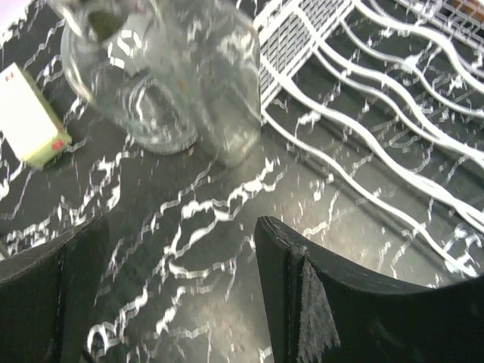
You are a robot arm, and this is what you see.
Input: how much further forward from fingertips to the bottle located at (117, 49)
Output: Still 118 mm.
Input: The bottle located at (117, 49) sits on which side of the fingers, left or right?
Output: For the bottle located at (117, 49), it's left.
